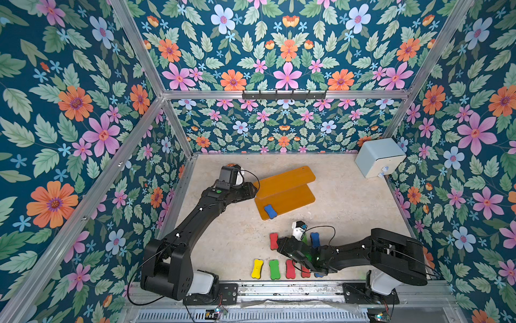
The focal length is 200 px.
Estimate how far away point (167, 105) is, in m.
0.981
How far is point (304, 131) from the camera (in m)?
1.149
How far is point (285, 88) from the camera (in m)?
0.949
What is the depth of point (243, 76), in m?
0.903
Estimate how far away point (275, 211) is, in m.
0.955
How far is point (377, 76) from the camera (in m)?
0.903
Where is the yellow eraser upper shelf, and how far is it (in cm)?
(258, 264), 81.2 cm
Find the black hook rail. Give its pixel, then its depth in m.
(260, 96), 0.936 m
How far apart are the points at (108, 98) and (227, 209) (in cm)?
63.9
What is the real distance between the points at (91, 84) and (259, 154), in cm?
80.9
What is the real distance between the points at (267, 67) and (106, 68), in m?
0.586
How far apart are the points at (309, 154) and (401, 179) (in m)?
0.513
